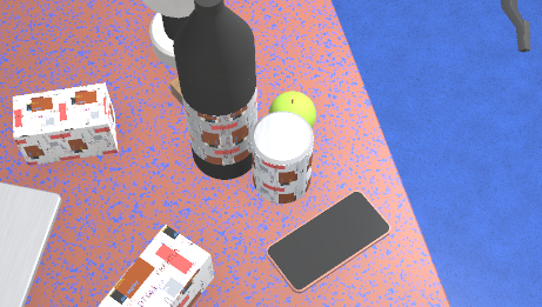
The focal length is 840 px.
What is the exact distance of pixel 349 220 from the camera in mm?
1048

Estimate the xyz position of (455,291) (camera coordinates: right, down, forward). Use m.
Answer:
(0.408, 0.305, 1.880)

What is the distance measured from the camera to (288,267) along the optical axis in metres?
1.018

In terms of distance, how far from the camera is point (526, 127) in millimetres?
2086

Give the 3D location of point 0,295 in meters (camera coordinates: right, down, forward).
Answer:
(-0.328, 0.173, 0.997)

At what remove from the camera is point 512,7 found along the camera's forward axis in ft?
3.573

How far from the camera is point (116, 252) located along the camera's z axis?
103.8 cm

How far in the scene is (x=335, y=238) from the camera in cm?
103.7

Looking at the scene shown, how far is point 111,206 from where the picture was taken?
1069 mm

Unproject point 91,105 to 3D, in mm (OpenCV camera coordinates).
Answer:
(-228, -61, 1057)

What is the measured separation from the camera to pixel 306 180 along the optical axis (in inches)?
41.02

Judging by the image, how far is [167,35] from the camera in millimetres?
1156
